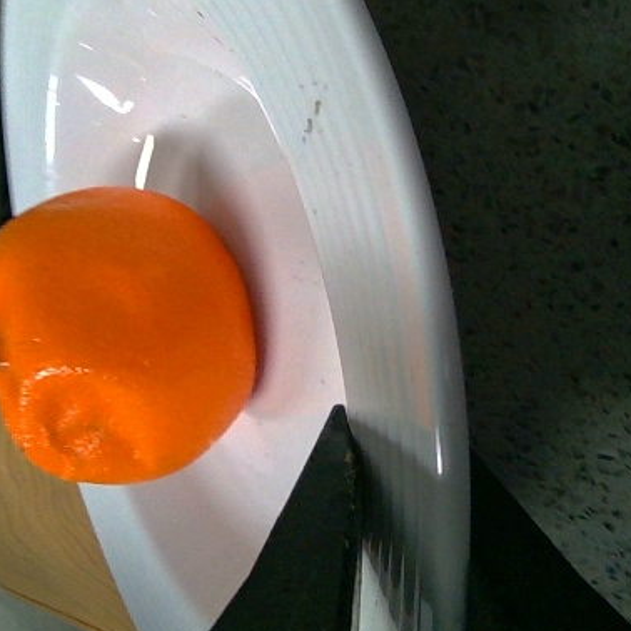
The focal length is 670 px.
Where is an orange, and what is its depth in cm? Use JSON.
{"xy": [114, 307], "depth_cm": 13.6}
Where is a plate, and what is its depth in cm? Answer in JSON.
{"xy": [274, 116], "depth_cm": 9.0}
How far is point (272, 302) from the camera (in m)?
0.160
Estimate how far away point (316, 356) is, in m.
0.151
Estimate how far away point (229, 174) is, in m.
0.160
